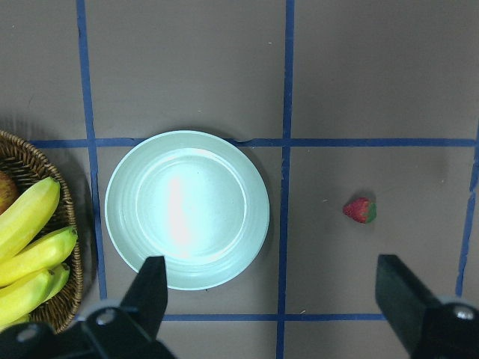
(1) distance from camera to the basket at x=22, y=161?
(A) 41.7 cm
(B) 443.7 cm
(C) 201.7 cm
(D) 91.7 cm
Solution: A
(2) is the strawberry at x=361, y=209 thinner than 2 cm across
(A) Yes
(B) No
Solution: B
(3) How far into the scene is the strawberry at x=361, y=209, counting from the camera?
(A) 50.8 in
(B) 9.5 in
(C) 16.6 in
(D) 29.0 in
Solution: C
